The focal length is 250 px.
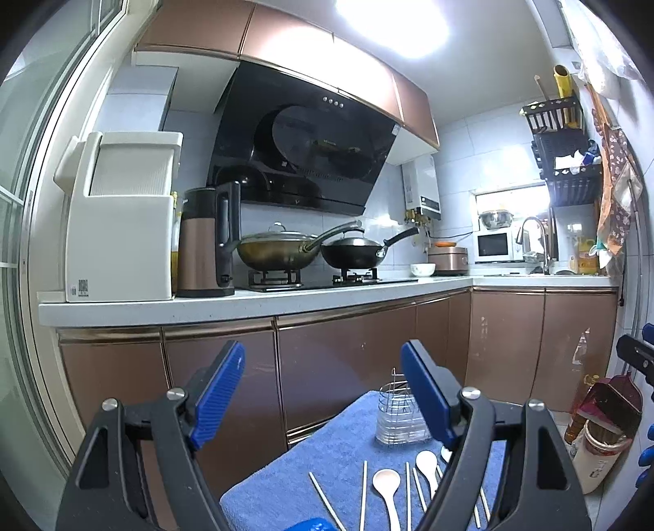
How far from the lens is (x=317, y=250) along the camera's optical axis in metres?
0.916

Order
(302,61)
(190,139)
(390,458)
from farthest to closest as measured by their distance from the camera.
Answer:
(190,139), (302,61), (390,458)

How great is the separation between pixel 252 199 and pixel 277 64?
615 millimetres

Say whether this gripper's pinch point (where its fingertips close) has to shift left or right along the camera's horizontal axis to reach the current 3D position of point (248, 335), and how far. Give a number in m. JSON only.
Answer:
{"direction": "left", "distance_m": 0.166}

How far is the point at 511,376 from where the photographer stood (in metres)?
1.002

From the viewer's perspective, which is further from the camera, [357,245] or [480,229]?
[480,229]

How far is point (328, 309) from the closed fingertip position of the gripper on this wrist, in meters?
0.528

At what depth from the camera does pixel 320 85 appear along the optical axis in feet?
2.747

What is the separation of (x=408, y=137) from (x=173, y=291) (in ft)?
4.680

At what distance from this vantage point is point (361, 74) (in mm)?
987

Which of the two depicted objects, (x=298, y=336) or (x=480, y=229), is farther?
(x=480, y=229)

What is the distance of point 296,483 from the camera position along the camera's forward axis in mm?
344

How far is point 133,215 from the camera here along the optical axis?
0.387 metres

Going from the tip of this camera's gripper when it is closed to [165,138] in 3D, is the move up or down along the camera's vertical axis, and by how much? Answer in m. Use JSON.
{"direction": "up", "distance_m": 0.331}

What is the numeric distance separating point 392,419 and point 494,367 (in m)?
1.052

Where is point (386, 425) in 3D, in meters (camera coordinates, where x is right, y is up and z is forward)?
(0.134, -0.323, 0.459)

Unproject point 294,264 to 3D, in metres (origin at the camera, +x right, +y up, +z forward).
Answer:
(-0.102, 0.035, 0.872)

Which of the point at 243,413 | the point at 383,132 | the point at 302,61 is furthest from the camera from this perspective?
the point at 383,132

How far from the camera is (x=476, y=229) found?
1687 mm

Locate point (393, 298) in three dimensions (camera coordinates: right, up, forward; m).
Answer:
(0.228, -0.079, 0.801)

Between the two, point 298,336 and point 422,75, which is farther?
point 422,75

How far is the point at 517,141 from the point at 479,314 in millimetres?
1407

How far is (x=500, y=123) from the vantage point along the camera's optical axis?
4.497 feet

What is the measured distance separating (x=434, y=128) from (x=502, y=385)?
1.669 meters

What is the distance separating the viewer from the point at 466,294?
3.919 feet

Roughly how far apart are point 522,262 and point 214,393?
192.6 cm

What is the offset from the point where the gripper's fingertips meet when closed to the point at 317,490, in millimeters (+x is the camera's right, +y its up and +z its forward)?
(-10, -348, 192)
